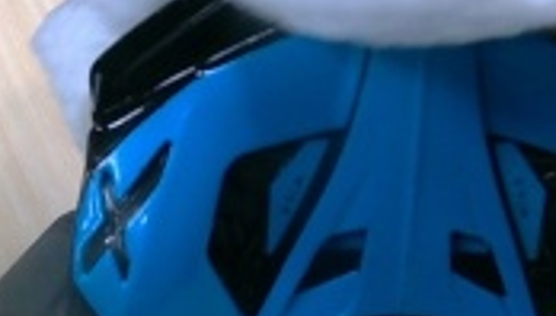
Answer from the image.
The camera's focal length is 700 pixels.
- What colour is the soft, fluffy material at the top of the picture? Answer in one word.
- White
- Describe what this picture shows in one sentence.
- It is a close-up of a glossy blue object with black cutouts and an X-shaped mark on its side, with soft white material along the top and a light wood-like surface behind it.
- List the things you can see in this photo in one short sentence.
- There is a shiny blue and black plastic object, some fluffy white material, a pale wood-like surface and something dark at the lower left.
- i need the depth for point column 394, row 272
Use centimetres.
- 6.4 centimeters
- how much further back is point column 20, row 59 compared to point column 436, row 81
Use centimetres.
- 32.3 centimeters
